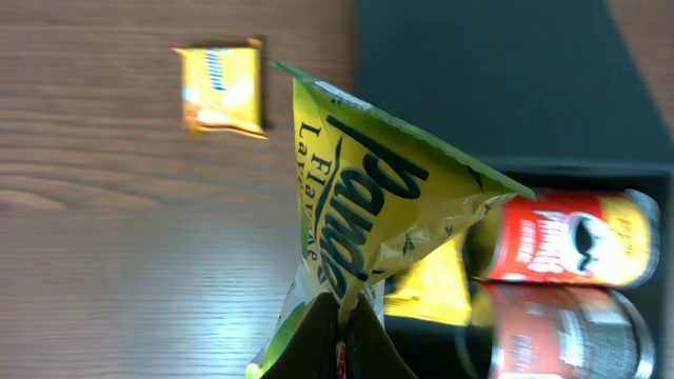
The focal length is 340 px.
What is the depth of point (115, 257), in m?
0.267
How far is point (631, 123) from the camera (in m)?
0.200
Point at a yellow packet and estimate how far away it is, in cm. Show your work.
Pixel: (221, 68)
Edges: (218, 48), (222, 130)
Apparent size = sqrt((222 - 218)^2 + (130 - 48)^2) = 82 px
Real size: about 5.8 cm
Depth = focal length * real size / apparent size = 340 * 5.8 / 82 = 24.0 cm
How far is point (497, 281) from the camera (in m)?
0.241
